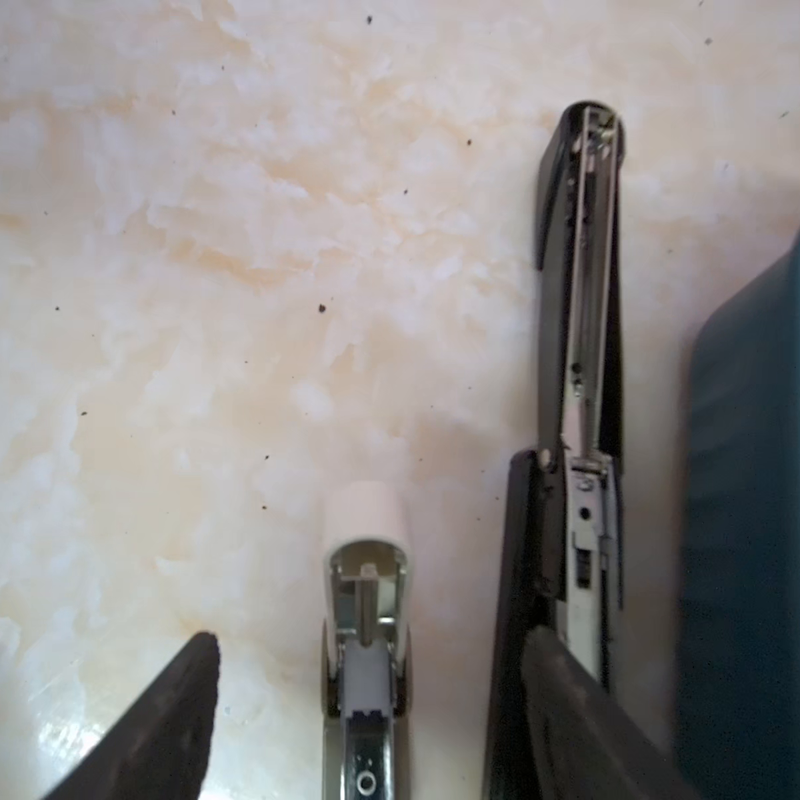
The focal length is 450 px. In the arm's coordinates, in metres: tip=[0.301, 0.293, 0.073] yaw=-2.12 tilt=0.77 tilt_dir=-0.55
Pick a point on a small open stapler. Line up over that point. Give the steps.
Small open stapler: pixel (366, 589)
Spot straight below the gripper: (363, 632)
Offset right in the picture ≈ 0.000 m
Offset up in the picture ≈ 0.012 m
Picture right, in the arm's axes = (cos(yaw), sin(yaw)) = (cos(-2.12), sin(-2.12)) = (-0.522, -0.853)
Picture up, in the arm's axes = (-sin(yaw), cos(yaw)) = (0.853, -0.522)
Move = offset right × picture right + offset up × picture up = 0.000 × (-0.522, -0.853) + 0.012 × (0.853, -0.522) = (0.010, -0.006) m
New position = tip + move = (0.301, 0.293) + (0.010, -0.006) = (0.311, 0.287) m
Distance to move = √(0.010² + (-0.006)²) = 0.012 m
Lined up before the move (within 0.02 m)? 0.012 < 0.02, so yes
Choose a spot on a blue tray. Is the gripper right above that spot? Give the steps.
Blue tray: pixel (757, 519)
Spot straight below the gripper: (363, 632)
Offset right in the picture ≈ 0.104 m
Offset up in the picture ≈ 0.027 m
Picture right, in the arm's axes = (cos(yaw), sin(yaw)) = (cos(-2.12), sin(-2.12)) = (-0.522, -0.853)
Picture up, in the arm's axes = (-sin(yaw), cos(yaw)) = (0.853, -0.522)
Move = offset right × picture right + offset up × picture up = 0.104 × (-0.522, -0.853) + 0.027 × (0.853, -0.522) = (-0.031, -0.103) m
New position = tip + move = (0.301, 0.293) + (-0.031, -0.103) = (0.270, 0.190) m
Distance to move = √((-0.031)² + (-0.103)²) = 0.108 m
Lined up (within 0.02 m)? 0.108 ≥ 0.02, so no
